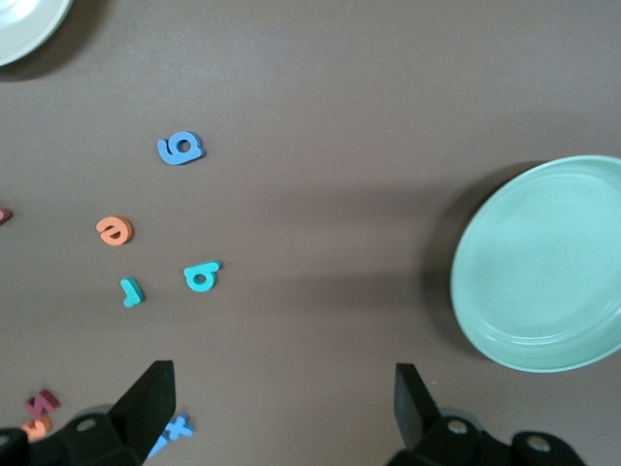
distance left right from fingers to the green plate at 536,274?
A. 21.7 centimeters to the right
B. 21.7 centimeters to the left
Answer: A.
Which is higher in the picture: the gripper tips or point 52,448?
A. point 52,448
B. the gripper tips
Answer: B.
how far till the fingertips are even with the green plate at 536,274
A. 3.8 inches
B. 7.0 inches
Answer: B.
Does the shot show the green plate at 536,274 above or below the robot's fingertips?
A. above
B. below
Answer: A.
